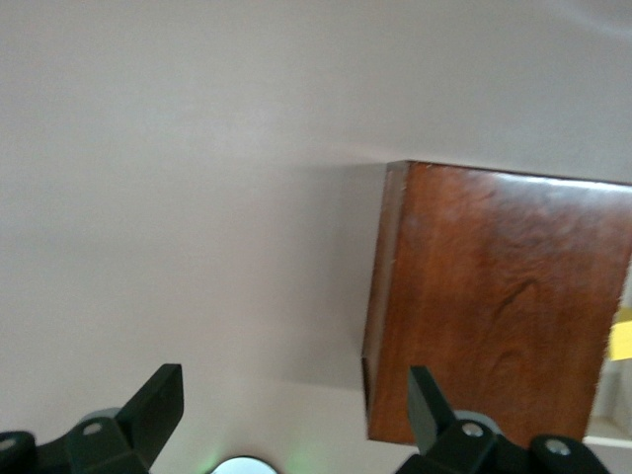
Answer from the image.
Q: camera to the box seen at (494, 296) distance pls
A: 43.0 centimetres.
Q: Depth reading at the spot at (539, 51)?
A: 57.3 centimetres.
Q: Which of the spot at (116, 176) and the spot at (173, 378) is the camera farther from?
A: The spot at (116, 176).
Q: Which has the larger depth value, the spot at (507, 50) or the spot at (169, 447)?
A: The spot at (169, 447).
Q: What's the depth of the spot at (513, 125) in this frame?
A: 59.4 centimetres.
